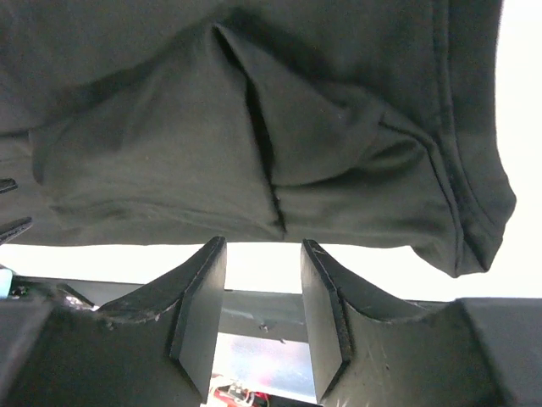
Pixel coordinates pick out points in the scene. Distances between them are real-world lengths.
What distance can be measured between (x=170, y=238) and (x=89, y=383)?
0.785 feet

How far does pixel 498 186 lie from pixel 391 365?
134 millimetres

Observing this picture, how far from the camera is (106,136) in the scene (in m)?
0.16

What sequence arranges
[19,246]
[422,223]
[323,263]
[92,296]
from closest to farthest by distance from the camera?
[323,263], [422,223], [19,246], [92,296]

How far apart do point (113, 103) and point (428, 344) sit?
167mm

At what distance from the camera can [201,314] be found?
9.1 centimetres

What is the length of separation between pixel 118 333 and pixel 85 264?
42.3cm

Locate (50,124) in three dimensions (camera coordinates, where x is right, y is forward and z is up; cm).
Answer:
(-13.6, 20.5, 4.9)

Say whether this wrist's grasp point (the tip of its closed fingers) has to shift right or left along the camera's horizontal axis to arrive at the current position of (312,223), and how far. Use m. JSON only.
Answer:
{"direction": "right", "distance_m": 0.028}

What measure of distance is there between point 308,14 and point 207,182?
96mm

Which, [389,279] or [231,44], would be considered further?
[389,279]

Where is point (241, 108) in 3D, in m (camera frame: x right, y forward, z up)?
(-0.011, 0.133, 0.038)

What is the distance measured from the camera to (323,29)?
0.12m

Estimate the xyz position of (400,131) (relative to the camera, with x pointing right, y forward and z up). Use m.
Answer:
(0.052, 0.133, 0.028)

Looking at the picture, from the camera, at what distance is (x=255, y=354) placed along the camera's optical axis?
1.779 ft

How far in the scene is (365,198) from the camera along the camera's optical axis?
0.17 metres

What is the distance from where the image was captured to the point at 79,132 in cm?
16.9

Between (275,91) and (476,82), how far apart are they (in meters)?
0.07

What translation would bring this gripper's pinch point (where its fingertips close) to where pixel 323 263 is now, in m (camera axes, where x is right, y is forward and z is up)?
(0.021, -0.040, -0.001)

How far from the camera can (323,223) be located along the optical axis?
0.638 feet

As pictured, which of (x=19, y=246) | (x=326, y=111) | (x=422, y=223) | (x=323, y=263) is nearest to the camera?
(x=323, y=263)

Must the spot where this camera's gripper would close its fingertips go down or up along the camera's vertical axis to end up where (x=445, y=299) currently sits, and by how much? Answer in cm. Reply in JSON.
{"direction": "down", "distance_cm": 5.5}

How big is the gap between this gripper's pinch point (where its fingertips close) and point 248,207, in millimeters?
48

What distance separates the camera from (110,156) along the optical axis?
170 mm

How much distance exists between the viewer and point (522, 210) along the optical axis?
164 millimetres

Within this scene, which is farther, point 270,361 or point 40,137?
point 270,361

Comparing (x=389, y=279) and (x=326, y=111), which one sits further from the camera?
(x=389, y=279)
